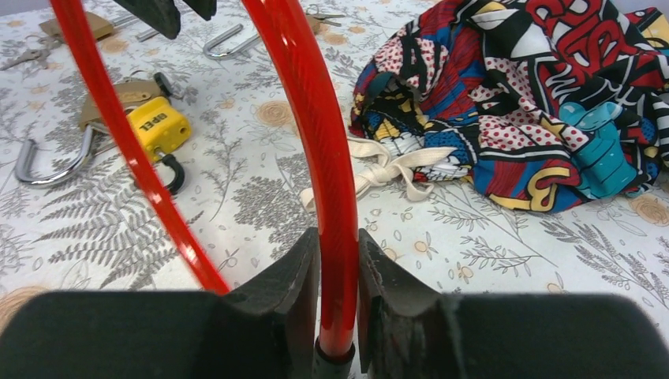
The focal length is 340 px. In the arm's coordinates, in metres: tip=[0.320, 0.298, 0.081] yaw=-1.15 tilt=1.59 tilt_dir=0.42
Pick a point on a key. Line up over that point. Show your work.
Key: at (33, 54)
Where the gripper would land: (335, 235)
Gap right in the picture ≈ -0.338 m
Gap up in the picture ≈ 0.283 m
Picture right, in the arm's axes = (cos(yaw), sin(yaw)) = (cos(-1.15), sin(-1.15)) = (0.408, -0.913)
Picture up, in the arm's axes = (-sin(yaw), cos(yaw)) = (0.913, 0.408)
Move = gap right × picture right + gap up × picture up = -0.338 × (0.408, -0.913) + 0.283 × (0.913, 0.408) = (0.120, 0.424) m
New position = tip + move = (0.320, 0.298) + (0.120, 0.424) = (0.440, 0.722) m
Length of the move = √(0.120² + 0.424²) = 0.441 m
Lined up before the move (within 0.02 m)? 0.441 ≥ 0.02, so no
